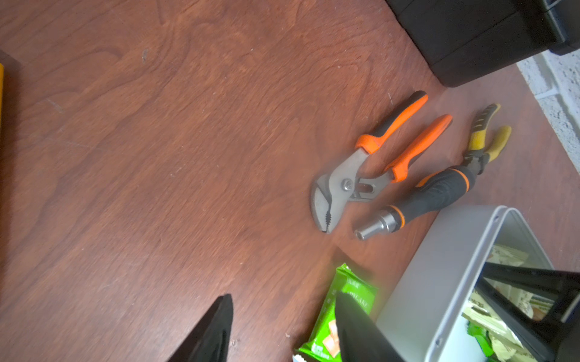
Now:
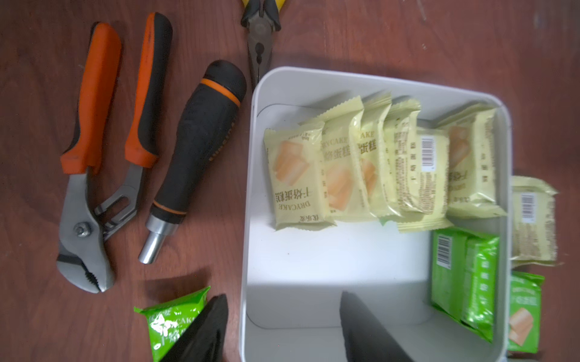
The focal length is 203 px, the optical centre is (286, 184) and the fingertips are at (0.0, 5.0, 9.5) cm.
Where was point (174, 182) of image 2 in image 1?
[416, 208]
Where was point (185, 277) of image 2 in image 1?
[359, 266]
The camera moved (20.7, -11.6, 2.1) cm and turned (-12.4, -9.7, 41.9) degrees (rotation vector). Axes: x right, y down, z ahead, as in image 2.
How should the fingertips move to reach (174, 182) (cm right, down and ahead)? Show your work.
In image 1: (416, 208)
Lens distortion: small
With the camera's turn undone = (416, 208) rotated by (12.4, 9.7, -41.9) degrees = (438, 43)
Parallax in x = 438 − 174 = 264 px
Pixels from centre = 438 − 286 = 152 px
Depth = (focal length × move right − pixels from centre × move ahead) ÷ parallax = (203 × 20.7 − 152 × 2.1) ÷ 264 = (4202.1 − 319.2) ÷ 264 = 3882.9 ÷ 264 = 14.7 cm
Right of the camera = (x − centre x) × depth ÷ focal length = (174 − 286) × 14.7 ÷ 203 = -8.1 cm
Down from the camera = (y − centre y) × depth ÷ focal length = (182 − 184) × 14.7 ÷ 203 = -0.1 cm
From the fingertips = (right, down, depth) − fingertips = (-8.1, -0.1, 14.7) − (0.0, 5.0, 9.5) = (-8.1, -5.1, 5.2) cm
Between the fingers? no
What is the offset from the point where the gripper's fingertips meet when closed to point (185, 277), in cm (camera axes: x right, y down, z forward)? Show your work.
In image 1: (359, 266)
Lens distortion: small
With the camera's turn undone = (359, 266) rotated by (12.4, 9.7, -41.9) degrees = (419, 142)
Parallax in x = 419 − 185 = 234 px
Pixels from centre = 419 − 286 = 133 px
Depth = (focal length × move right − pixels from centre × move ahead) ÷ parallax = (203 × 20.7 − 133 × 2.1) ÷ 234 = (4202.1 − 279.3) ÷ 234 = 3922.8 ÷ 234 = 16.8 cm
Right of the camera ≈ -8.3 cm
Down from the camera ≈ 7.2 cm
From the fingertips = (right, down, depth) − fingertips = (-8.3, 7.2, 16.8) − (0.0, 5.0, 9.5) = (-8.3, 2.2, 7.3) cm
Between the fingers? no
